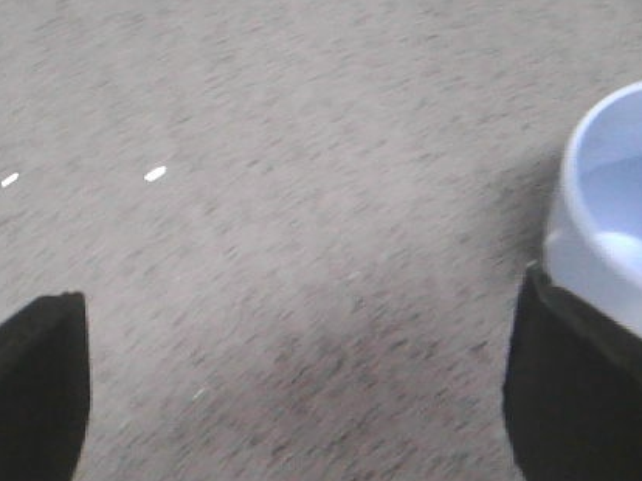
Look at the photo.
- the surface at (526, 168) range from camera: 0.358 m
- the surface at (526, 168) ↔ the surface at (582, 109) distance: 0.042 m
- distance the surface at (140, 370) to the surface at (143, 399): 0.013 m
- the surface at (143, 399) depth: 0.332 m
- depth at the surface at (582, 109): 0.367 m
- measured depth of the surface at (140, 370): 0.337 m
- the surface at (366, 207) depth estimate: 0.357 m
